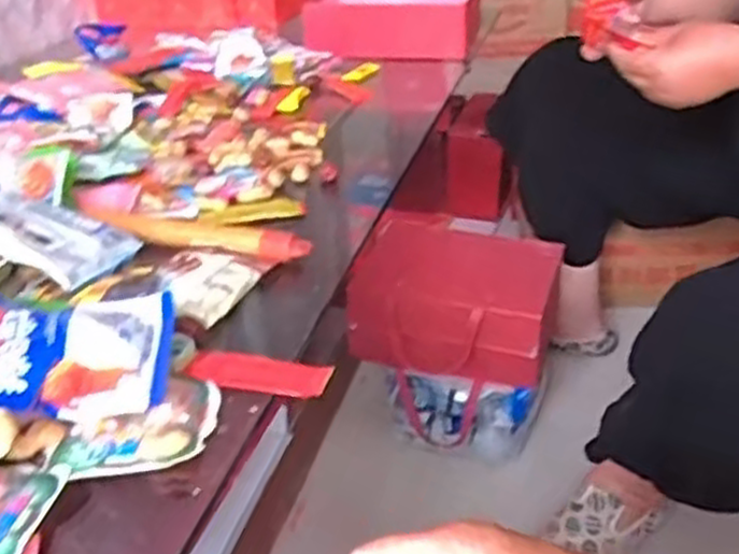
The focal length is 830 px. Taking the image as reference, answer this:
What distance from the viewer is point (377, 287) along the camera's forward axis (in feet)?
3.68

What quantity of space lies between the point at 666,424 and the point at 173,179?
56.7 centimetres

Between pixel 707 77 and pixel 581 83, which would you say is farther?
pixel 581 83

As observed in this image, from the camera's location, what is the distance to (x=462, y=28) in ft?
4.14

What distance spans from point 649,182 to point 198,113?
628 millimetres

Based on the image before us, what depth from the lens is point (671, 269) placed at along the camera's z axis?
4.690ft

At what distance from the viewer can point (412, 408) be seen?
119.1cm

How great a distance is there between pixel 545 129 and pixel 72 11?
0.94m

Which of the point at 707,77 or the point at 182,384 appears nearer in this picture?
the point at 182,384

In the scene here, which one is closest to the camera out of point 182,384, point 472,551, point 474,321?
point 472,551

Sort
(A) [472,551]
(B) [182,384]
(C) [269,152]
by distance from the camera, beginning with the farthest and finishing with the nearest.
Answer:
(C) [269,152] → (B) [182,384] → (A) [472,551]

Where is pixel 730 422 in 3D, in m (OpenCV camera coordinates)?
(0.342, 0.137, 0.783)

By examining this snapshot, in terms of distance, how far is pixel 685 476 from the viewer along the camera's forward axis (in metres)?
0.79

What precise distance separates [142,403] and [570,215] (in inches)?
35.56

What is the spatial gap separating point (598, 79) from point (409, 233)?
1.116 ft

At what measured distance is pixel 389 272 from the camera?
3.690ft

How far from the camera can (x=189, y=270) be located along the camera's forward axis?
2.327 feet

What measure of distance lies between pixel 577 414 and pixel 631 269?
32.5 cm

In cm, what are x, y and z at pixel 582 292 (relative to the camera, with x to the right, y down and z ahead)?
(34.1, 2.4, 132.3)

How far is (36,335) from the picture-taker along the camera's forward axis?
0.55 metres

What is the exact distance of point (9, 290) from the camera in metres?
0.70

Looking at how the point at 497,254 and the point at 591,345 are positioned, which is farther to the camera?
the point at 591,345

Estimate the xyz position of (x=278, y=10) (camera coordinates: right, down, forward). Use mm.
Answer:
(-169, -493, 1513)
